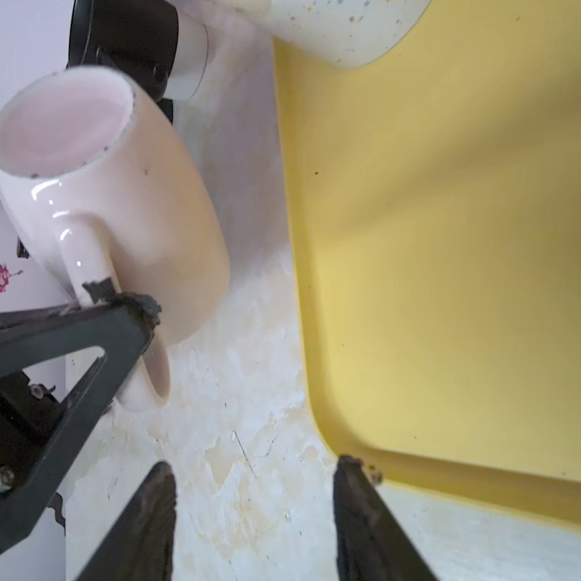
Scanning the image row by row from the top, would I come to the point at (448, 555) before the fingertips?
no
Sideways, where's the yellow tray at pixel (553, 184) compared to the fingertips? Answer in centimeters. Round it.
11 to the right
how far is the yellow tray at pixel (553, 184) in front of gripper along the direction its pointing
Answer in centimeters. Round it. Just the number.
7
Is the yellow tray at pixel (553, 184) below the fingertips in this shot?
no
